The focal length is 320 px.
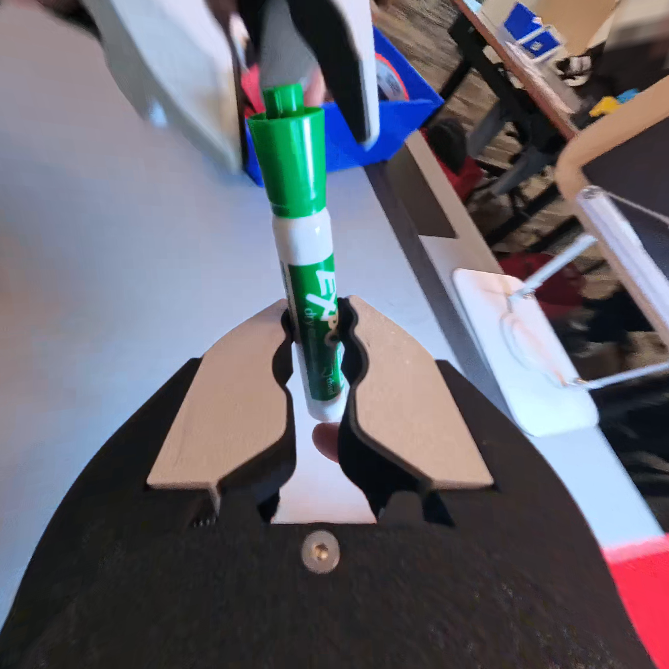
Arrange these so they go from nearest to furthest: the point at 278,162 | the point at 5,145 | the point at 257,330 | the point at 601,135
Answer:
the point at 278,162, the point at 257,330, the point at 5,145, the point at 601,135

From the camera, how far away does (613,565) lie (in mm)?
324

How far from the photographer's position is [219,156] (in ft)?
0.265

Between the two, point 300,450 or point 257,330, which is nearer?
point 257,330

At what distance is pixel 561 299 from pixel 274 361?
203.4 centimetres

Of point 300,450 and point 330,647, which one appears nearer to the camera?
point 330,647

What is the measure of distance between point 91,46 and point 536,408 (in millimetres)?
628

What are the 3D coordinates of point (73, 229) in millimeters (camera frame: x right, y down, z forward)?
(-197, -79, 233)

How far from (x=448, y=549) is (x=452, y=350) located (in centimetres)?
34.7

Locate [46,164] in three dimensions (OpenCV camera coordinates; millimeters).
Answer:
(-230, -135, 243)

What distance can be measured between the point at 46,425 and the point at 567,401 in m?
0.526

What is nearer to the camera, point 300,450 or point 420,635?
point 420,635

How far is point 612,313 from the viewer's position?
5.810 ft

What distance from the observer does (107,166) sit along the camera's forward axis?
268 mm

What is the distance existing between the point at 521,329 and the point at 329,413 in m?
0.401

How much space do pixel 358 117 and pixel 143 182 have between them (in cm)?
25.9

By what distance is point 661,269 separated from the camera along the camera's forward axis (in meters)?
0.296

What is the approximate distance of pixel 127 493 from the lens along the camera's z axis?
60mm

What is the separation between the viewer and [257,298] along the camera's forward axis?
0.285 m

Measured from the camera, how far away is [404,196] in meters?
0.482

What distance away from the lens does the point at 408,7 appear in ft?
13.190

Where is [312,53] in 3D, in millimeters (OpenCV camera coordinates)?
(-8, -93, 104)

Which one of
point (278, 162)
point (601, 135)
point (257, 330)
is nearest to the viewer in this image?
point (278, 162)
